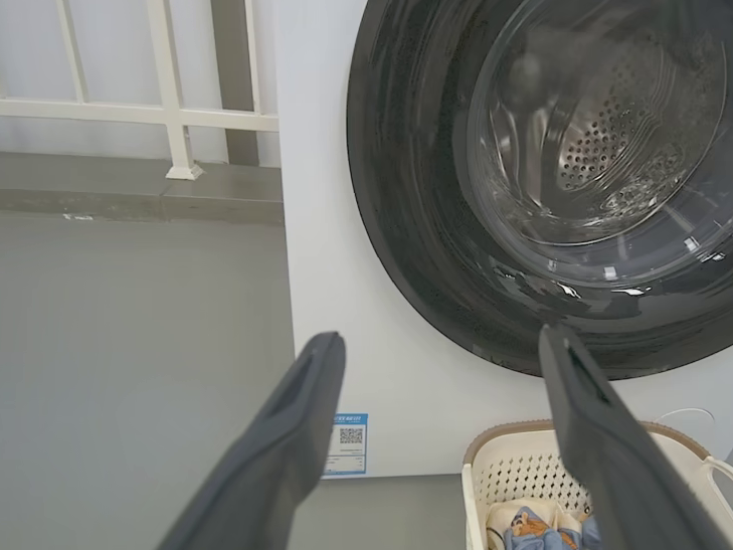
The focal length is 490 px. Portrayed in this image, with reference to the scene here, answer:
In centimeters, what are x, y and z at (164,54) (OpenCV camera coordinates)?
(-44.3, -48.8, 115.2)

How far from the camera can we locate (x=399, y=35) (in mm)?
337

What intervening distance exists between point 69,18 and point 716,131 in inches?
49.63

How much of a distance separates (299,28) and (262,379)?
56.2 cm

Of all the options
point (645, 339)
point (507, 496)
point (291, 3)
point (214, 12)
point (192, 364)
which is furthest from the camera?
point (214, 12)

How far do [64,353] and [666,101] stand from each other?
2.973ft

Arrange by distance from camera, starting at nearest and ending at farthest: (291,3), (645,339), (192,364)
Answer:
(291,3) < (645,339) < (192,364)

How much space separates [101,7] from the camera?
112.9 centimetres

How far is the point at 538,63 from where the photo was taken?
0.394 metres

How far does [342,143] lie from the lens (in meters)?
0.401

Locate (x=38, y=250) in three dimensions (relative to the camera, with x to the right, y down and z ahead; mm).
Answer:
(-671, -52, 1134)

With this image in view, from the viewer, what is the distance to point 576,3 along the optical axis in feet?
1.178

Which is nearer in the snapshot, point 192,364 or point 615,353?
point 615,353

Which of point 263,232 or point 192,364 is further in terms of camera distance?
point 263,232

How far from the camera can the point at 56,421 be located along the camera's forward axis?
73.5 centimetres

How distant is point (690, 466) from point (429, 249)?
1.295 feet

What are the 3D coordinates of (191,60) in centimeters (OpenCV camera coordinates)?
(-39.9, -49.3, 119.2)

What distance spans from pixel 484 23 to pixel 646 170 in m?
0.228

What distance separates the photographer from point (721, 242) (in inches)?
16.94

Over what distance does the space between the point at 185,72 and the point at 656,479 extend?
1330mm

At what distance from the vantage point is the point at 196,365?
32.66 inches

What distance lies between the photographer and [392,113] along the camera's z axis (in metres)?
0.366

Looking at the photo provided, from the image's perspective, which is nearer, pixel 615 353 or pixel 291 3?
pixel 291 3
